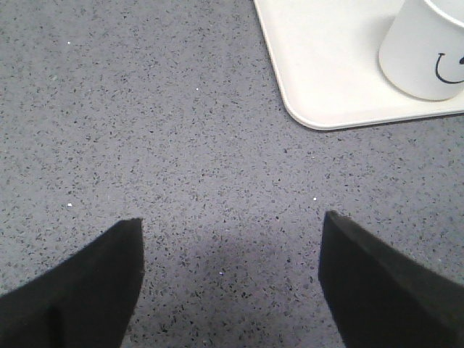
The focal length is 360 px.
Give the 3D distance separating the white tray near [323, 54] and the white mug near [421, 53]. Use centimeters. 9.0
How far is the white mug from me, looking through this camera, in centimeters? 29.0
